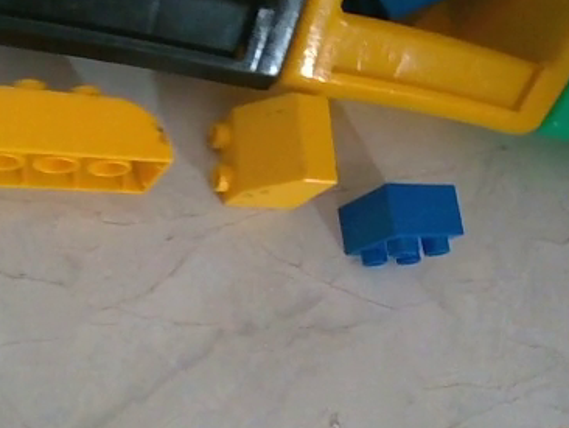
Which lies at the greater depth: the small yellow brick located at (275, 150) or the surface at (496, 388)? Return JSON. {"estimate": "surface at (496, 388)"}
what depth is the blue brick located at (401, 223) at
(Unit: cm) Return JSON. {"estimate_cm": 21.3}
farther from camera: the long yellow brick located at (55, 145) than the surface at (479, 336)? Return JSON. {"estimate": false}
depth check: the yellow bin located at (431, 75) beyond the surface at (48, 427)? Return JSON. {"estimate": true}
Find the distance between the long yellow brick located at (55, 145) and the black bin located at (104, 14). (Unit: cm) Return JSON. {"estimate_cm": 4.3}
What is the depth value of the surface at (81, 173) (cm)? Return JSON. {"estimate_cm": 19.1}
